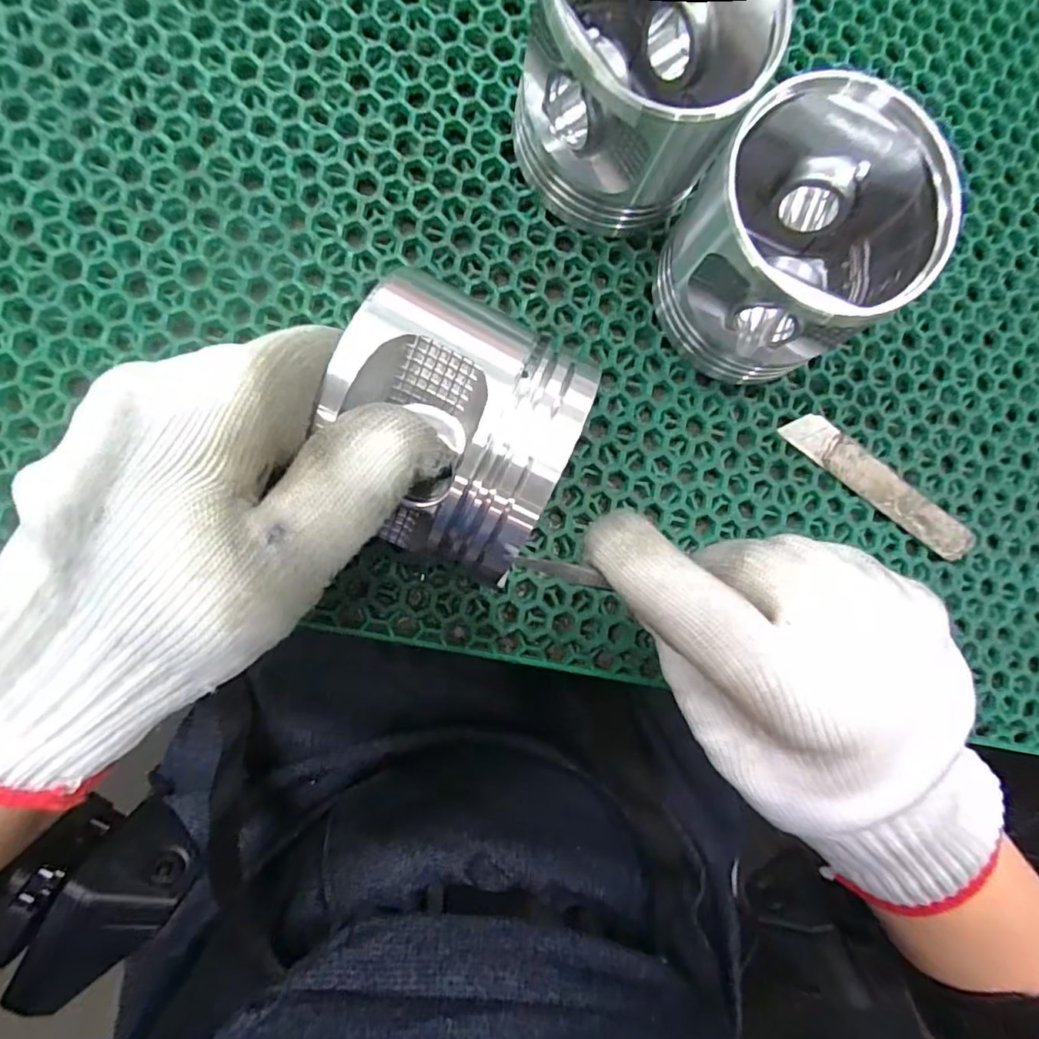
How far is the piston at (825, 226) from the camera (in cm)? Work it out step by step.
Endpoints: (911, 98), (712, 379)
Actual span ≈ 12.8 cm
Span in pixels = √((911 - 712)² + (379 - 98)²) = 344 px
Focal length ≈ 540 px
Distance from the camera = focal length × actual span / span in pixels = 540 × 12.8 / 344 = 20.1 cm
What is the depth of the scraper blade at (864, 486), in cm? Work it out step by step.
Endpoints: (791, 421), (966, 554)
Actual span ≈ 9.9 cm
Span in pixels = √((966 - 791)² + (554 - 421)²) = 220 px
Distance from the camera = focal length × actual span / span in pixels = 540 × 9.9 / 220 = 24.3 cm
